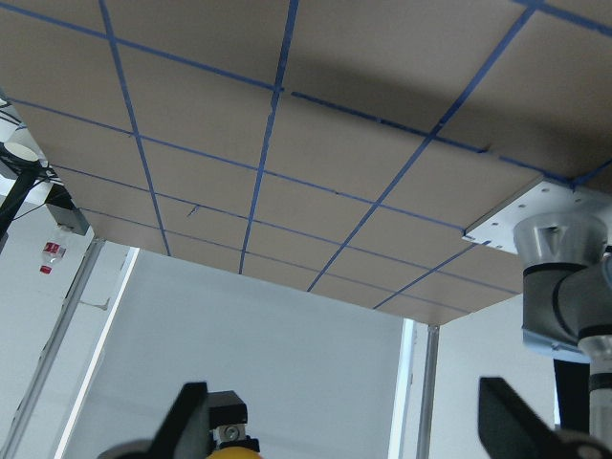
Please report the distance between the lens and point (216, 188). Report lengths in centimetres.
around 97.0 cm
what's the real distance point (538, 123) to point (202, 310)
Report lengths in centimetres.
around 222.1 cm
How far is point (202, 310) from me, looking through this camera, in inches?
around 99.8 in
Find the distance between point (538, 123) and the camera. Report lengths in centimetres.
around 60.1 cm
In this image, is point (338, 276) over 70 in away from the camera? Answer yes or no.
no
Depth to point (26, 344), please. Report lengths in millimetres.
around 2248 mm
